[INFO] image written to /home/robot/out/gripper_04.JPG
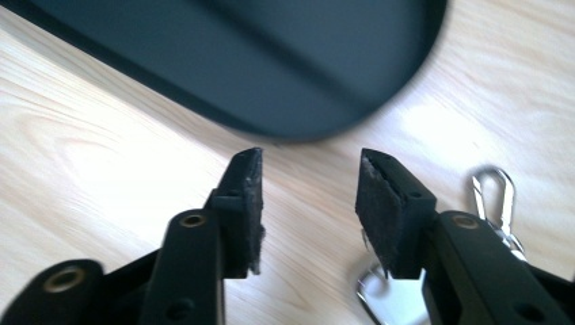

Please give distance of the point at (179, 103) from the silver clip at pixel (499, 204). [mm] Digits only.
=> 187
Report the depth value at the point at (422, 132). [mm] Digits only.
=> 163
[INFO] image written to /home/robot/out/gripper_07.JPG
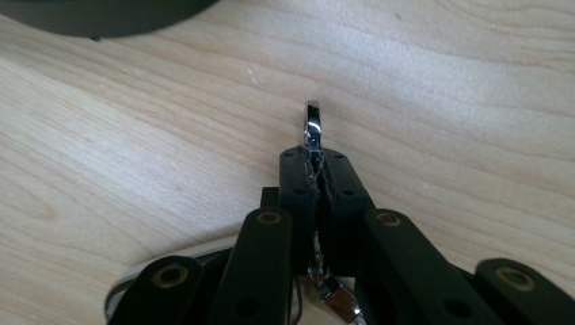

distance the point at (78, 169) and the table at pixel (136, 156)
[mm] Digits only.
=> 22
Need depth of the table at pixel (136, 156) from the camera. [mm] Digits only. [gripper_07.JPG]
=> 110
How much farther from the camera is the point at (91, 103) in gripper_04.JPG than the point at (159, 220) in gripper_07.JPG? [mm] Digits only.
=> 64
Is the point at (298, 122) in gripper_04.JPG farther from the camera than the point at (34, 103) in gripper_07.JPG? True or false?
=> True
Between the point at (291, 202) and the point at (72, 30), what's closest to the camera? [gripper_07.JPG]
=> point at (291, 202)
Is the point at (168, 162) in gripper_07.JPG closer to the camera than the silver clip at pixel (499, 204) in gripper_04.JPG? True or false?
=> True
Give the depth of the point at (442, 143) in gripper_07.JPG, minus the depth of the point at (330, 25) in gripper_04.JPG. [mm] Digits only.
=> -59
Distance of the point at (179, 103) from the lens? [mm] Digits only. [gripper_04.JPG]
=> 172
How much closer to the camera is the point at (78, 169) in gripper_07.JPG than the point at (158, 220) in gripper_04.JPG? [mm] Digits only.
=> 58
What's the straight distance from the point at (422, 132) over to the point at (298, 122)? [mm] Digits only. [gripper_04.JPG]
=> 70
